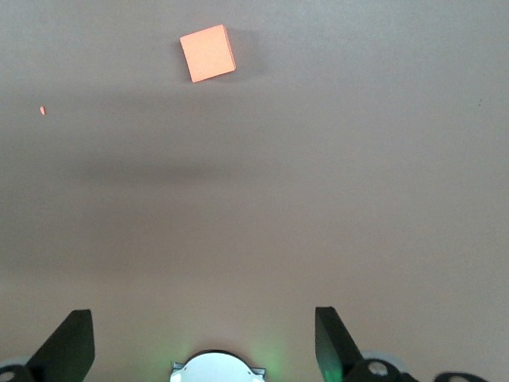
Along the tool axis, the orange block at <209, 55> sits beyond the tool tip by 36.2 centimeters.
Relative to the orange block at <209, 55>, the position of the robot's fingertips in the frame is lower.
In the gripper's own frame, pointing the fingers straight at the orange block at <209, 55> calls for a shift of 1.3 centimeters to the left and 18.0 centimeters up.
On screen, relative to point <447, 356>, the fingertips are higher.
